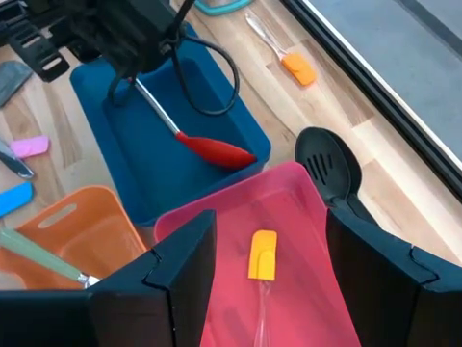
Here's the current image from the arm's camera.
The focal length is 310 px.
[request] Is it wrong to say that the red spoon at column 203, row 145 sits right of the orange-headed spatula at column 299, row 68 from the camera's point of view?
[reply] Yes.
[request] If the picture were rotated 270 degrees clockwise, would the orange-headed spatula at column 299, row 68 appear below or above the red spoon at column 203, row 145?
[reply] Above.
